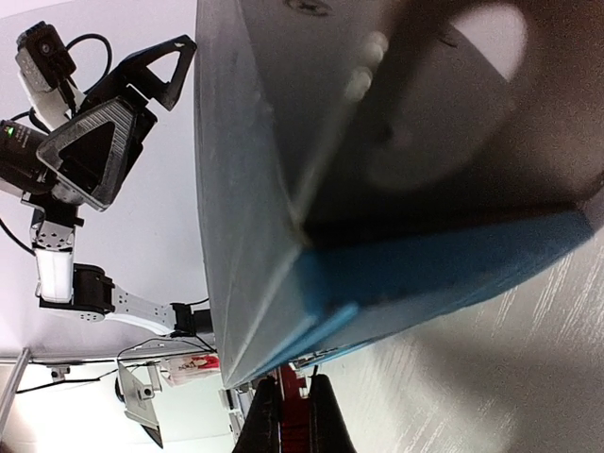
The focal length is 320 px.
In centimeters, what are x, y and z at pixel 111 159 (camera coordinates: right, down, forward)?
(-11.5, -4.3, 17.9)

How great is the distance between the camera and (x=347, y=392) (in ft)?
0.397

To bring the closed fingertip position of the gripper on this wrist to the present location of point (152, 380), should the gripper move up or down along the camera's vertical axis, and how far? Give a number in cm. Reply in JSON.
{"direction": "down", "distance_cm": 48.1}

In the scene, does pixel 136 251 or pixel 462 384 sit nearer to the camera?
pixel 462 384

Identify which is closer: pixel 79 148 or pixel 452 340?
pixel 452 340

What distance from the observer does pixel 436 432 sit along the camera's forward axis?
68 mm

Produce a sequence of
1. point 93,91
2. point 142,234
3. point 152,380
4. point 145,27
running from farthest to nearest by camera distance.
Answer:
point 152,380 > point 142,234 > point 145,27 > point 93,91

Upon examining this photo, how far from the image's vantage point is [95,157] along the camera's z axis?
0.179 meters

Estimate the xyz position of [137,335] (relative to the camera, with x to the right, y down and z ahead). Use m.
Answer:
(-0.508, 0.348, 0.921)

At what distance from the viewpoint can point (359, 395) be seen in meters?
0.111

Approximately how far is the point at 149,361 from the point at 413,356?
108.6cm

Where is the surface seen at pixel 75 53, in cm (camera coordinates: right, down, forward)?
(-53.1, -42.1, 58.3)

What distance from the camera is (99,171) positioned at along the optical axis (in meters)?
0.186

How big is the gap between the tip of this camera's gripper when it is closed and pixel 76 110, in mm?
268

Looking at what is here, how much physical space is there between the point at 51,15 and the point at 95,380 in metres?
1.156

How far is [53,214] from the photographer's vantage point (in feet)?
0.926

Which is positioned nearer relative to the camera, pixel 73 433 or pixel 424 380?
pixel 424 380

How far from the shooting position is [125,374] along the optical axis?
874mm

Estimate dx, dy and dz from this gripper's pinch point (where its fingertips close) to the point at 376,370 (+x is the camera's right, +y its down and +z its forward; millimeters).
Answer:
(27, -5, 5)

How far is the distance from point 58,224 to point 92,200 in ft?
0.492

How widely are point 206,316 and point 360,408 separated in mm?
710

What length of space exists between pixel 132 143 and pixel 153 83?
6.4cm

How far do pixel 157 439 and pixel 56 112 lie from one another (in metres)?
1.205

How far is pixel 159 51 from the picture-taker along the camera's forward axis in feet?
0.731

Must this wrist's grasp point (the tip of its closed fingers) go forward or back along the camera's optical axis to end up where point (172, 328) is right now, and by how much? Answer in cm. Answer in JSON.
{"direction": "forward", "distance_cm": 57.4}

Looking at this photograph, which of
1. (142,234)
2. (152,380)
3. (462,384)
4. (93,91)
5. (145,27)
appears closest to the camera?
(462,384)

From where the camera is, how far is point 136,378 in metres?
0.960
